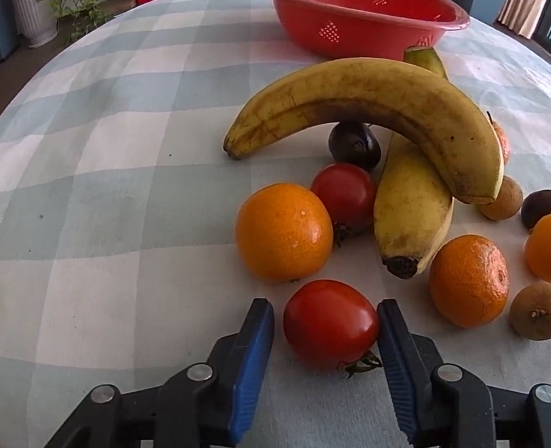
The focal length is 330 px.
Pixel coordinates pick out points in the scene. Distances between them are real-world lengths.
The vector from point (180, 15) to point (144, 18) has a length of 4.9 cm.
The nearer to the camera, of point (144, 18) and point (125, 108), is point (125, 108).
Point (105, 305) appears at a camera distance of 13.2 cm.
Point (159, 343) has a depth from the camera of 12.3 cm.
